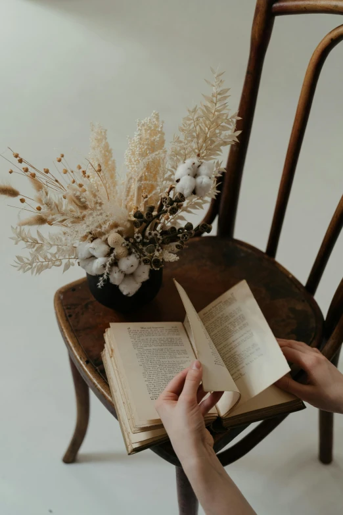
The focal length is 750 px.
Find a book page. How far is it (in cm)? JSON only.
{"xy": [244, 343], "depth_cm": 109.5}
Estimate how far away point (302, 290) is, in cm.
128.1
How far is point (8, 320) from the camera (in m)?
1.75
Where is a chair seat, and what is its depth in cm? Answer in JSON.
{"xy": [202, 289], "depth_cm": 125.8}
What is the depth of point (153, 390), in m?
1.03
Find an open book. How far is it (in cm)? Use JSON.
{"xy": [218, 354], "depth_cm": 106.6}
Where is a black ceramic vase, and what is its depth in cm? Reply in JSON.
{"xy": [122, 300], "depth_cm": 114.1}
